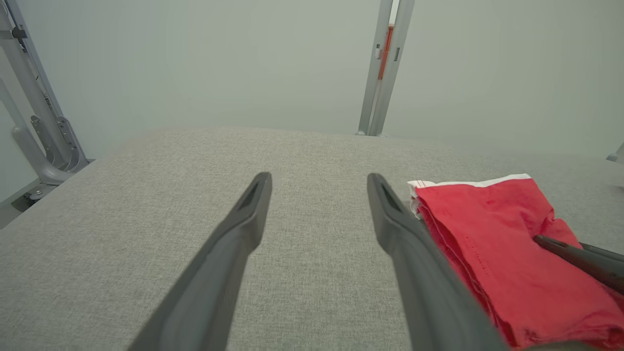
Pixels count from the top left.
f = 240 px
less depth (the spot at (136, 146) vs the folded red garment at (487, 234))	The folded red garment at (487, 234).
which farther the spot at (292, 259) or the spot at (185, 67)	The spot at (185, 67).
the spot at (105, 231) distance to camera	231 millimeters.
the spot at (510, 222) camera depth	235 millimeters.
camera depth of the spot at (184, 136)	418 millimeters.
the folded red garment at (487, 234)–the spot at (552, 297) distance	59 millimeters.
range to the spot at (552, 297)	165 millimeters.
distance the spot at (136, 146) to the spot at (510, 222)	520 millimeters.
